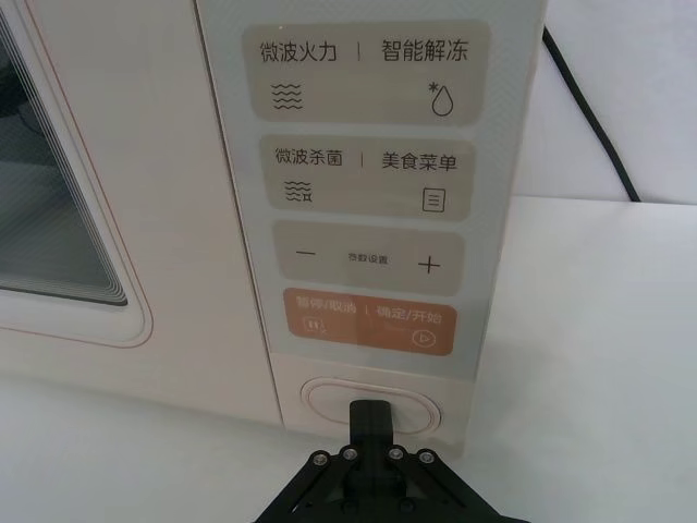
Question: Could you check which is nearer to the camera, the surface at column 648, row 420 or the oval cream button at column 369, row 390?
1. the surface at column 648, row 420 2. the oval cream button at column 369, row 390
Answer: 2.

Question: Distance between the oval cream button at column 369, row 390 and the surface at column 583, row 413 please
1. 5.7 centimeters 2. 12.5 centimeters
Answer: 2.

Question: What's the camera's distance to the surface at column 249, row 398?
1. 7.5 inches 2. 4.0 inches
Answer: 1.

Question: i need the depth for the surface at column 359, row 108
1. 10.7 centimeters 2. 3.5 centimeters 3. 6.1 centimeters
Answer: 1.

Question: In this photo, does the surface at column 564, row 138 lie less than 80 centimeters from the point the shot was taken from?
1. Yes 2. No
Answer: 1.

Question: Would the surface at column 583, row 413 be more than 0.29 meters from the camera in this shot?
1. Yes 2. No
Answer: 2.

